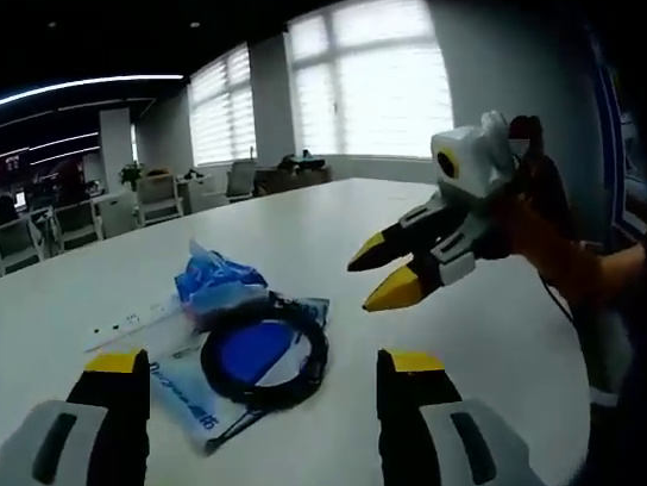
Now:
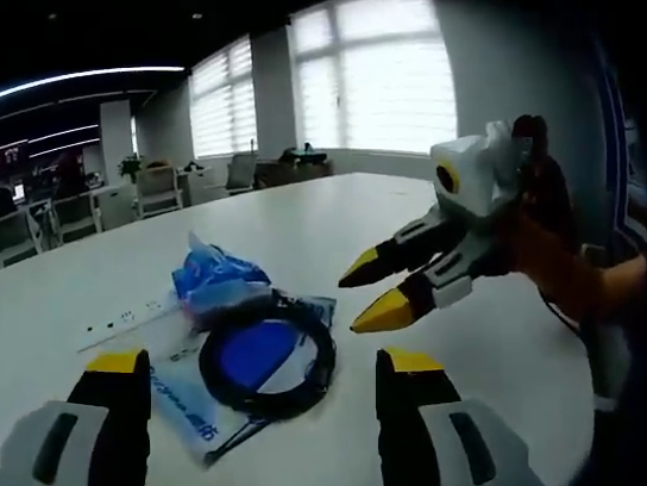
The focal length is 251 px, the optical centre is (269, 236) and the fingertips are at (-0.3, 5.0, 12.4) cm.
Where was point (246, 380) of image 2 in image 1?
[245, 375]
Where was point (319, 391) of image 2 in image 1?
[312, 383]
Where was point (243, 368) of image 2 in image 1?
[242, 364]
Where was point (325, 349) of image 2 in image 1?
[318, 346]
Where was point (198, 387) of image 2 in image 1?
[199, 381]
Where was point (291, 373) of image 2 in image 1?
[287, 368]
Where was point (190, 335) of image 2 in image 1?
[192, 335]
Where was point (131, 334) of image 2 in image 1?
[135, 335]
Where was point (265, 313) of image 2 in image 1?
[263, 314]
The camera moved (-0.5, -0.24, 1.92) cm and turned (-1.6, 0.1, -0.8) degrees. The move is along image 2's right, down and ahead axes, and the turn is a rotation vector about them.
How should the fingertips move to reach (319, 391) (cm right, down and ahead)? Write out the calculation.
Same point in image 1: (312, 383)
Lens distortion: too large to triangulate
Depth ≈ 17.2 cm
Right of the camera ≈ 4.0 cm
Down from the camera ≈ 12.5 cm
Offset = (right, down, depth) - fingertips = (4.0, 12.5, 17.2) - (-0.3, 5.0, 12.4) = (4.3, 7.5, 4.8) cm
Between the fingers? no
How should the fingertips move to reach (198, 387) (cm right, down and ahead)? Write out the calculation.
Same point in image 1: (199, 381)
Lens distortion: too large to triangulate
Depth ≈ 18.4 cm
Right of the camera ≈ -6.2 cm
Down from the camera ≈ 13.2 cm
Offset = (right, down, depth) - fingertips = (-6.2, 13.2, 18.4) - (-0.3, 5.0, 12.4) = (-5.9, 8.2, 6.0) cm
Between the fingers? no
